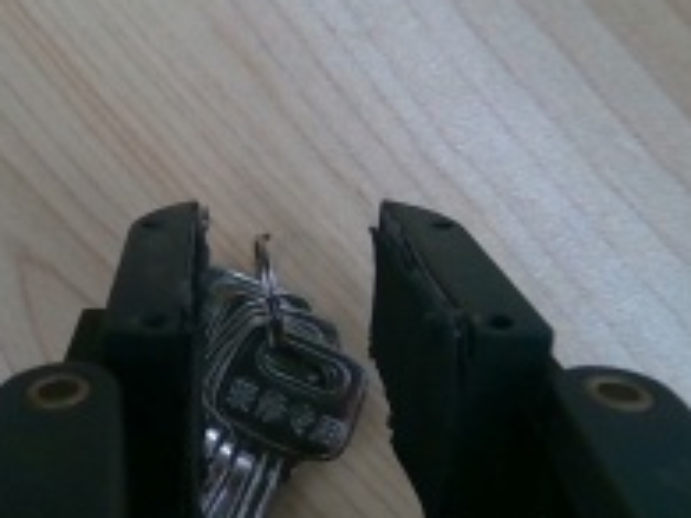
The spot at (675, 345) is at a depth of 14.5 centimeters.
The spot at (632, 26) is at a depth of 14.5 centimeters.
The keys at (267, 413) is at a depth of 13.1 centimeters.
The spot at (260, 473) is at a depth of 13.4 centimeters.
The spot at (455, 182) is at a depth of 14.3 centimeters.
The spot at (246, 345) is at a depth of 13.2 centimeters.
